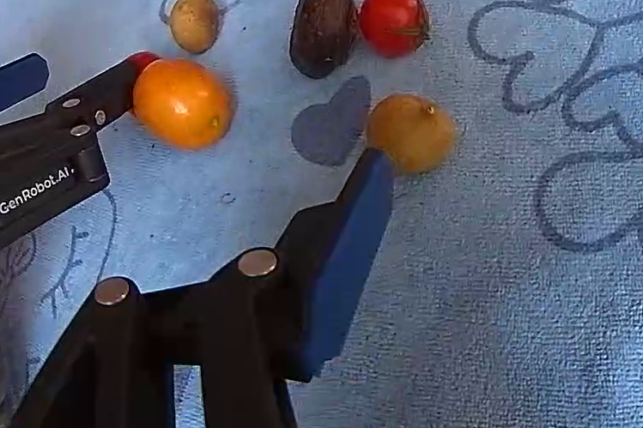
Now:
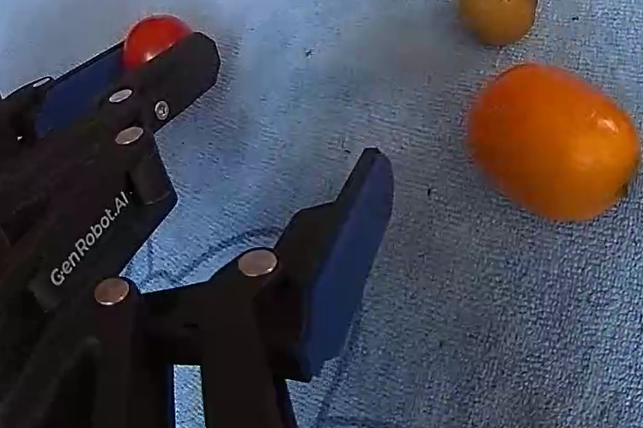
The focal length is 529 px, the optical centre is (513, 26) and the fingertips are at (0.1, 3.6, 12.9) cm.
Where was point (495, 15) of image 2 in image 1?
[183, 34]
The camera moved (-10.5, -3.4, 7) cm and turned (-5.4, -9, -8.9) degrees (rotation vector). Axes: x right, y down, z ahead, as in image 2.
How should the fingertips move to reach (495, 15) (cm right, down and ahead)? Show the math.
In image 1: (183, 34)
Lens distortion: too large to triangulate
Depth by eye ≈ 15.0 cm
Right of the camera = (x - centre x) · depth / focal length = (495 - 513) · 15.0 / 529 = -0.5 cm
Down from the camera = (y - centre y) · depth / focal length = (15 - 26) · 15.0 / 529 = -0.3 cm
Offset = (right, down, depth) - fingertips = (-0.5, -0.3, 15.0) - (0.1, 3.6, 12.9) = (-0.6, -3.9, 2.1) cm
Would the fingertips close on that exact spot? no
